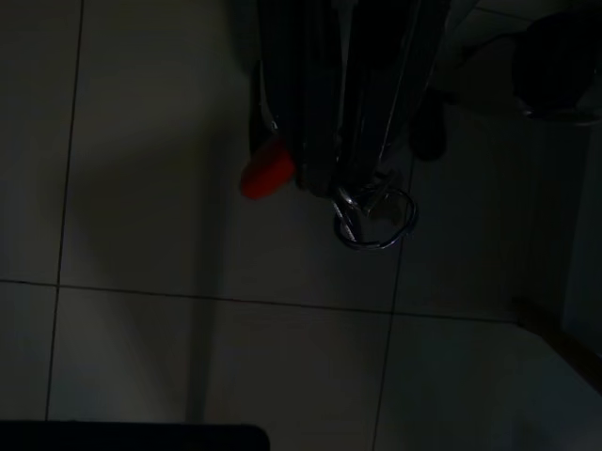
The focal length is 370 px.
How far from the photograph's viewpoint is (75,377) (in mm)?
654

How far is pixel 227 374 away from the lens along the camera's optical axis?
69.0 cm

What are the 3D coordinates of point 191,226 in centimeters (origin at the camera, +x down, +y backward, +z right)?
(-0.7, -65.9, -19.4)

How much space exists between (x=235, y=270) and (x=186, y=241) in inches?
3.95

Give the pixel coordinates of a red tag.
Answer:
(266,173)

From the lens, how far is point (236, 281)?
677 millimetres

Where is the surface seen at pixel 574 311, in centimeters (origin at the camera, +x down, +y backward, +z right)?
(14.2, -64.2, 48.1)

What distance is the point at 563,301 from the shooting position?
0.66m

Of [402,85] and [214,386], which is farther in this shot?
[214,386]

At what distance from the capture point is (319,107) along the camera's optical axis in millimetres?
71

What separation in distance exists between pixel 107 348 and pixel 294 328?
338mm

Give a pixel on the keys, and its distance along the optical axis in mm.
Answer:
[350,222], 93 mm

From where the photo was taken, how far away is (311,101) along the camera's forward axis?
0.227ft

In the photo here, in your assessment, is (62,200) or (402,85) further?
(62,200)

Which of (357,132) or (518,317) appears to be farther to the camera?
(518,317)

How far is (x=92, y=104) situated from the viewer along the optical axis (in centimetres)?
62.6

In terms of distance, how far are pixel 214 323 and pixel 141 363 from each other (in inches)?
5.87

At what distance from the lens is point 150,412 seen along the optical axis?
0.68 m

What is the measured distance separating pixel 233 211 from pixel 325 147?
1.962ft
